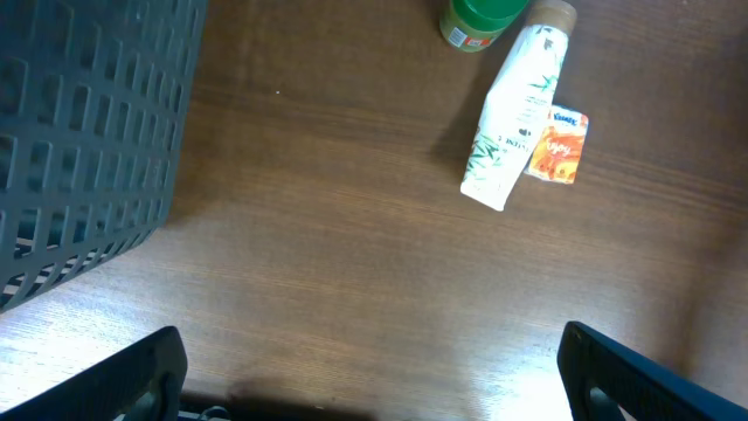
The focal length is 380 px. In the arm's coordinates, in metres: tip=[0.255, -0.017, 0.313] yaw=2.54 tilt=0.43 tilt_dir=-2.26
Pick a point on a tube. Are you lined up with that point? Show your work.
Tube: pixel (523, 88)
Spot straight below the gripper: (362, 234)
Error right in the picture ≈ 0.161 m
Error up in the picture ≈ 0.154 m
Picture right, in the arm's axes = (cos(yaw), sin(yaw)) = (cos(2.54), sin(2.54)) = (-0.824, 0.566)
Picture up, in the arm's axes = (-sin(yaw), cos(yaw)) = (-0.566, -0.824)
Move = error right * picture right + error up * picture up = 0.161 * (-0.824, 0.566) + 0.154 * (-0.566, -0.824) = (-0.220, -0.036) m
Goal = tip + move = (0.255, -0.017) + (-0.220, -0.036) = (0.035, -0.053) m
Distance to move = sqrt((-0.220)^2 + (-0.036)^2) = 0.223 m
Lined up (within 0.02 m)? 0.223 >= 0.02, so no
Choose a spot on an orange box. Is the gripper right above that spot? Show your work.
Orange box: pixel (556, 156)
Spot straight below the gripper: (362, 234)
Error right in the picture ≈ 0.204 m
Error up in the picture ≈ 0.088 m
Picture right, in the arm's axes = (cos(yaw), sin(yaw)) = (cos(2.54), sin(2.54)) = (-0.824, 0.566)
Picture up, in the arm's axes = (-sin(yaw), cos(yaw)) = (-0.566, -0.824)
Move = error right * picture right + error up * picture up = 0.204 * (-0.824, 0.566) + 0.088 * (-0.566, -0.824) = (-0.218, 0.043) m
Goal = tip + move = (0.255, -0.017) + (-0.218, 0.043) = (0.037, 0.026) m
Distance to move = sqrt((-0.218)^2 + 0.043^2) = 0.222 m
Lined up (within 0.02 m)? 0.222 >= 0.02, so no
